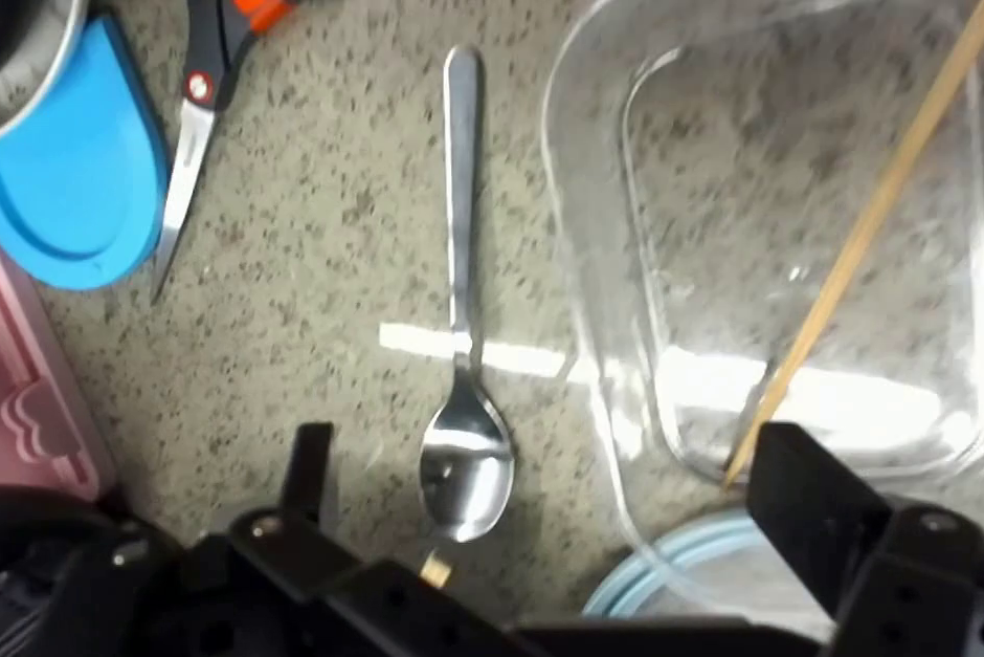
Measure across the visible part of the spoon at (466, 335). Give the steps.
Actual size: about 18.5 cm
Opposite edges: (466, 47), (466, 541)
Size in the image = 541 - 47 = 494 px
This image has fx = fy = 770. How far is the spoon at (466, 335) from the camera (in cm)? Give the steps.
Distance = focal length * actual size / size in the image = 770 * 18.5 / 494 = 28.8 cm
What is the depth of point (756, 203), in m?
0.253
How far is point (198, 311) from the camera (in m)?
0.348
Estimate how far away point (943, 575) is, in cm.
9.7
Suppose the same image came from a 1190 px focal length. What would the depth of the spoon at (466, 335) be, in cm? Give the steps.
Distance = focal length * actual size / size in the image = 1190 * 18.5 / 494 = 44.6 cm
